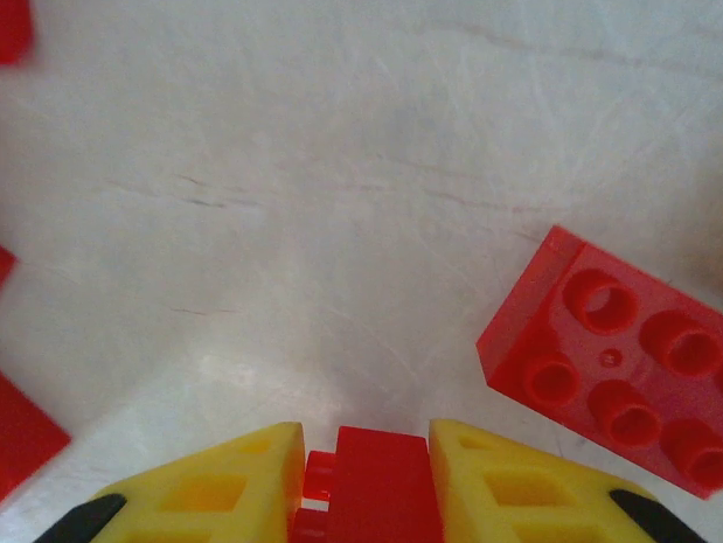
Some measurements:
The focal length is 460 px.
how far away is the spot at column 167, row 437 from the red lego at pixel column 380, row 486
6.8 cm
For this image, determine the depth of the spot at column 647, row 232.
9.4 cm
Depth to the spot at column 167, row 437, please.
12.1 cm
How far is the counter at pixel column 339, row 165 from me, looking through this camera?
9.7 cm
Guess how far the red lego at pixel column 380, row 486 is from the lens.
8.1 cm
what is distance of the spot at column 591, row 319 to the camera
8.0 cm
